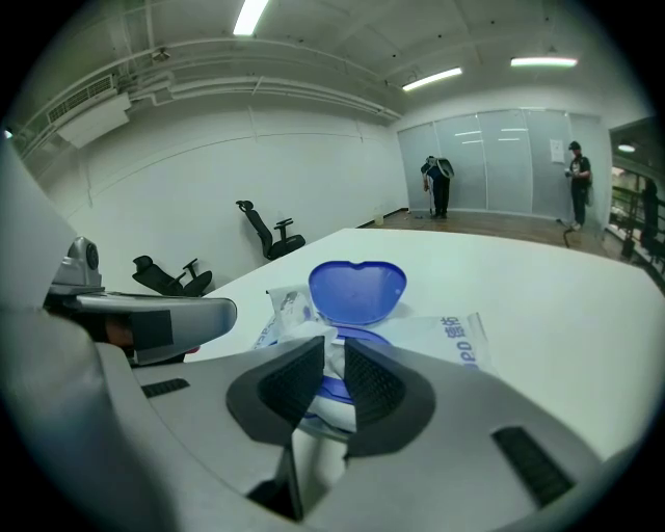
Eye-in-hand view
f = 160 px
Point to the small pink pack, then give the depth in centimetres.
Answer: This image doesn't seem to have a small pink pack in it.
Can you measure point (420, 211) to point (307, 214)?
Answer: roughly 318.2cm
How far from point (399, 161) is the printed pack at (456, 339)?
Answer: approx 515.8cm
Point to the lid, then give the depth in centimetres.
Answer: (356, 290), 16.1cm
Need depth of point (381, 265) from the camera.
Answer: Maybe 17.1cm.
